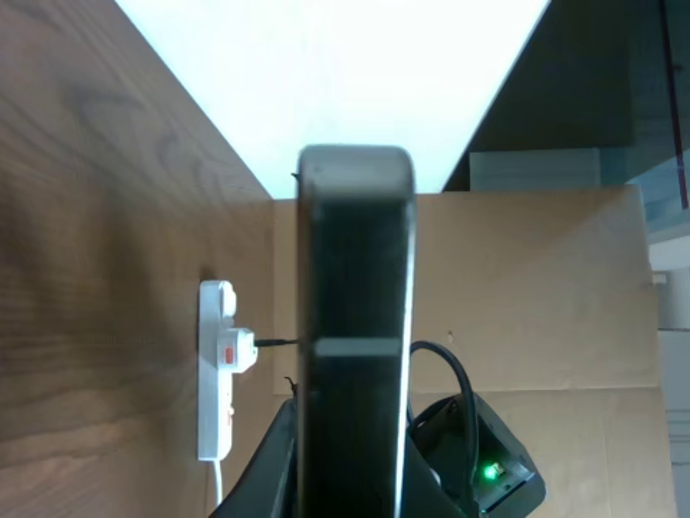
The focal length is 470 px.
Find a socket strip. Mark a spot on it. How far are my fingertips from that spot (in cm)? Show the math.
Where the fingertips would meet: pixel (347, 425), depth: about 9.5 cm
Socket strip: pixel (220, 380), depth: about 53.5 cm
Ahead = object depth - fingertip depth = 53.5 - 9.5 = 44.0 cm
Right of the fingertips: about -15.0 cm
Down from the fingertips: about 10.5 cm
Distance = sqrt(ahead^2 + right^2 + down^2) = sqrt(44.0^2 + (-15.0)^2 + 10.5^2) = 47.7 cm
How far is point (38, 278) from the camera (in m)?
0.28
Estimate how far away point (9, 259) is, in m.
0.26
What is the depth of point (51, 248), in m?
0.29
